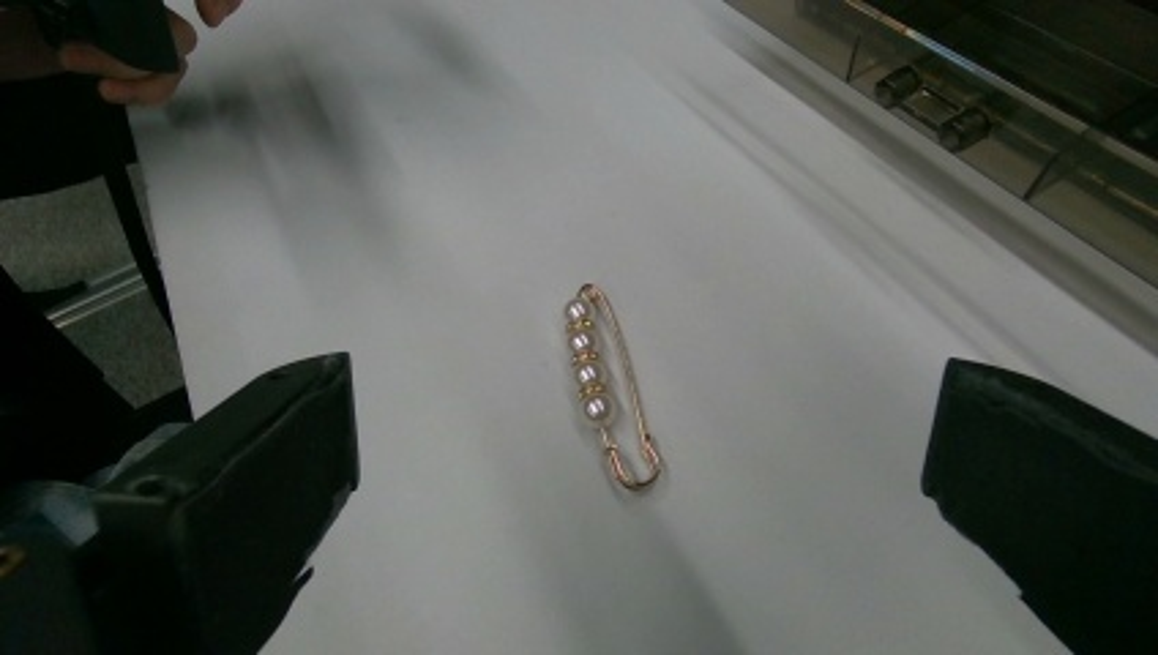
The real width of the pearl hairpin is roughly two centimetres.
